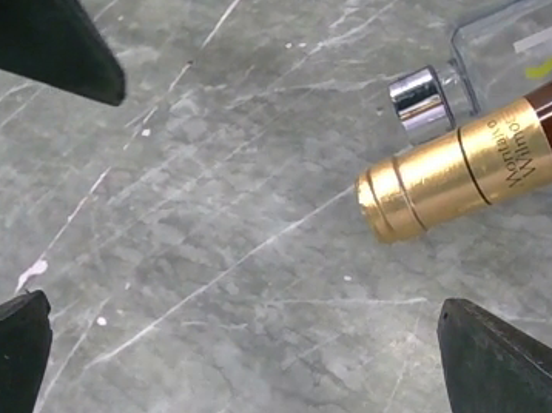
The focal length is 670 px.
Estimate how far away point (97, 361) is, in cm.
43.6
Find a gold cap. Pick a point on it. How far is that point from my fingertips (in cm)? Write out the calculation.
Where the fingertips would meet: at (240, 312), depth ≈ 14.9 cm
Gold cap: at (488, 162), depth ≈ 21.0 cm
Forward = object depth - fingertip depth = 21.0 - 14.9 = 6.1 cm
Right of the fingertips ≈ 7.5 cm
Down from the fingertips ≈ -3.9 cm
Straight-line distance = sqrt(forward^2 + right^2 + down^2) = sqrt(6.1^2 + 7.5^2 + (-3.9)^2) = 10.4 cm
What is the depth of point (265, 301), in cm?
39.8
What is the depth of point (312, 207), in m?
0.409
